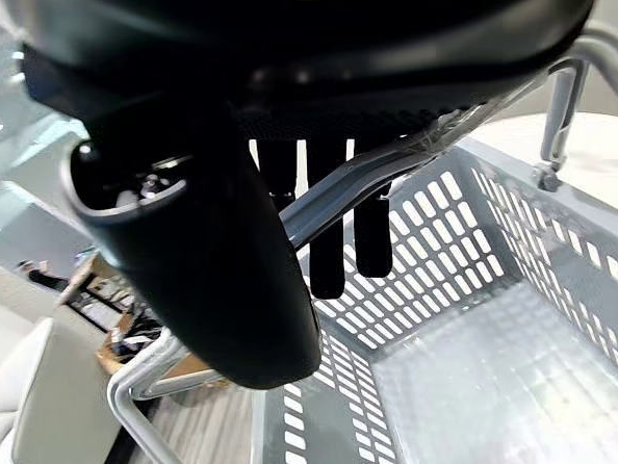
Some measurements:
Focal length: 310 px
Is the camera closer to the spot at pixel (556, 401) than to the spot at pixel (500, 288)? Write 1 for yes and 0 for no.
1
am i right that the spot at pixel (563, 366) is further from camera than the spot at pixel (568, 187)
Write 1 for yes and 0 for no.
1
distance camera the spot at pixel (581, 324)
245 millimetres
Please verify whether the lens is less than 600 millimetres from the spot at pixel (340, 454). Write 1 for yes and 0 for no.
1
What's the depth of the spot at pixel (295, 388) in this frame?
263 millimetres
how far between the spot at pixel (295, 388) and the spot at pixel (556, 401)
228 millimetres
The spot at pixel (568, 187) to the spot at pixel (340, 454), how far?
249 millimetres
